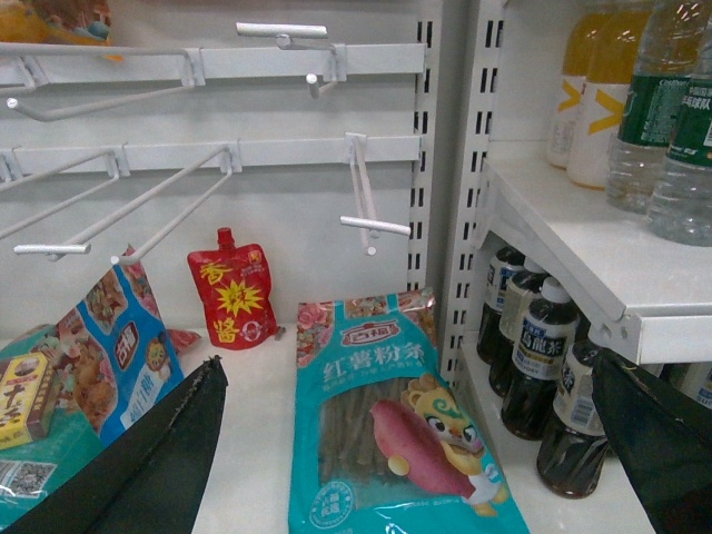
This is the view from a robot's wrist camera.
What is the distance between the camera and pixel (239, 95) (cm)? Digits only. 50.8
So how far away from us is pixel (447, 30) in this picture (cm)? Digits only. 51.9
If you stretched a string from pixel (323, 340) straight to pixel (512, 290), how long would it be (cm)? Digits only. 25.5
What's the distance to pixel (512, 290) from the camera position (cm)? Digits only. 54.3
